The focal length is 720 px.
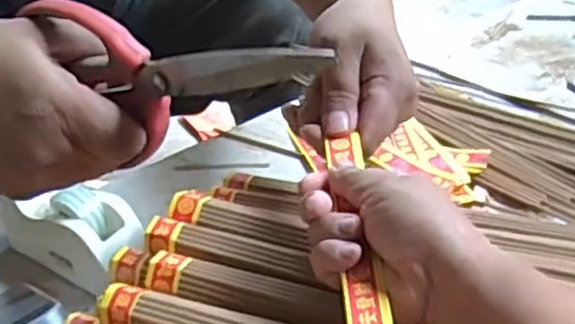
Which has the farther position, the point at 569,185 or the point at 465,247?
the point at 569,185

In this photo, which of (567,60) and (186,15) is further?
(186,15)

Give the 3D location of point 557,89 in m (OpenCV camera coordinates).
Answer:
(0.253, -0.068, 0.664)

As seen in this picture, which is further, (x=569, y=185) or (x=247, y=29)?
(x=247, y=29)

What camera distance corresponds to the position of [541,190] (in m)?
0.553

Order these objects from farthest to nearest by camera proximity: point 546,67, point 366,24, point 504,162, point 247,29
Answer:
1. point 247,29
2. point 546,67
3. point 504,162
4. point 366,24

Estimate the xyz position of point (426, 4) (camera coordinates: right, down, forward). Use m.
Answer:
(0.346, -0.391, 1.784)

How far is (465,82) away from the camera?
695 mm

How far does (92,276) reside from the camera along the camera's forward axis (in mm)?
510

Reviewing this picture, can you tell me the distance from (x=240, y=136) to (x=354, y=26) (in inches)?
9.43

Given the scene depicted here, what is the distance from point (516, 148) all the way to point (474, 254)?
0.287 m

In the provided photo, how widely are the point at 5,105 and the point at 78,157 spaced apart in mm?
43

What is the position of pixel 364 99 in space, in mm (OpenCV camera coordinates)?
(48, -38, 447)

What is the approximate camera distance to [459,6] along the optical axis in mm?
1737

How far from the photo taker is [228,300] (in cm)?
40.6

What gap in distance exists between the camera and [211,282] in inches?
16.40

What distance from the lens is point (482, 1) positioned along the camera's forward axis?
67.98 inches

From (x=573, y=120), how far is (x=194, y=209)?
35.9cm

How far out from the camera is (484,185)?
0.568 m

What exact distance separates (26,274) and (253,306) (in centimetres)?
22.5

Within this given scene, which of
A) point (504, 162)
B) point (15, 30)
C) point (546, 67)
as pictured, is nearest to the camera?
point (15, 30)

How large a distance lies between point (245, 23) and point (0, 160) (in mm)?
433

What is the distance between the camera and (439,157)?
58.7cm
